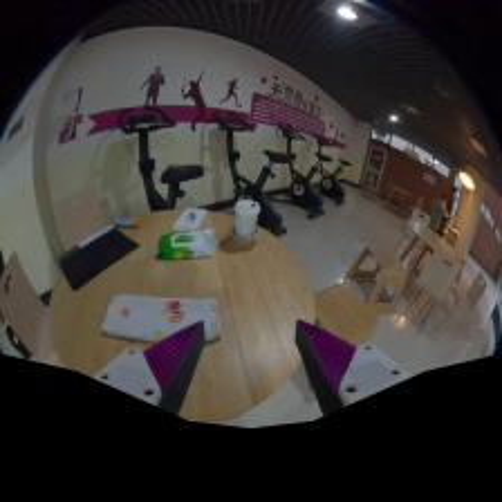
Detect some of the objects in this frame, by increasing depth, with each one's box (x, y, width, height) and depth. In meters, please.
1. white folded towel: [101, 296, 119, 47], 0.401 m
2. green wet wipes pack: [155, 229, 62, 31], 0.616 m
3. white cup: [235, 199, 25, 39], 0.656 m
4. white box: [173, 208, 33, 23], 0.808 m
5. wooden chair: [316, 282, 63, 63], 0.920 m
6. black exercise bike: [119, 108, 85, 103], 1.281 m
7. wooden chair: [345, 247, 63, 69], 1.303 m
8. black exercise bike: [213, 110, 74, 128], 2.176 m
9. black exercise bike: [267, 123, 58, 97], 3.365 m
10. black exercise bike: [307, 134, 45, 72], 4.206 m

